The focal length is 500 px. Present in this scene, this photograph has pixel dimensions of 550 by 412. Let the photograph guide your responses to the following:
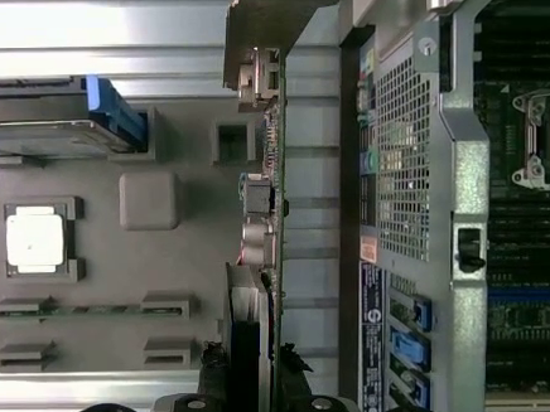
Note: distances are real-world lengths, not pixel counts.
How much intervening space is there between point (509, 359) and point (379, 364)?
9.9 centimetres

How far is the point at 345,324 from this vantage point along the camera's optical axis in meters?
0.385

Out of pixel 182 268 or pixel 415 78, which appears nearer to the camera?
pixel 415 78

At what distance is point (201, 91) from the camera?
1.268ft

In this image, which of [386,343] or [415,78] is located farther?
[386,343]

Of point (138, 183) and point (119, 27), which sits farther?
point (119, 27)

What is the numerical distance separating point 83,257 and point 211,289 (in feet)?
0.335

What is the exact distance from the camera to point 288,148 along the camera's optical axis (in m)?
0.394

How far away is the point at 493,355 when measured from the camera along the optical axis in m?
0.390

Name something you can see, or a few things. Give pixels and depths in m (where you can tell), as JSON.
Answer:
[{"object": "open computer case", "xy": [430, 96], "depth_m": 0.255}, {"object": "gpu", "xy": [256, 211]}]

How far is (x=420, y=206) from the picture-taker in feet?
0.879

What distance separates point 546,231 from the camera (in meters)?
0.391

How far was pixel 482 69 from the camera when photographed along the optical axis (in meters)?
0.385

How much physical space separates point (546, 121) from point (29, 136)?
14.19 inches

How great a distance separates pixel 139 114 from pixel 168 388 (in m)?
0.215

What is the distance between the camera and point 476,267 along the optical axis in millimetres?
229

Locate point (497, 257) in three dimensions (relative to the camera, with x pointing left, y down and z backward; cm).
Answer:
(-16.7, 3.9, -38.9)

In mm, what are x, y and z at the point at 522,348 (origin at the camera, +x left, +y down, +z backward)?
(-187, 108, -391)
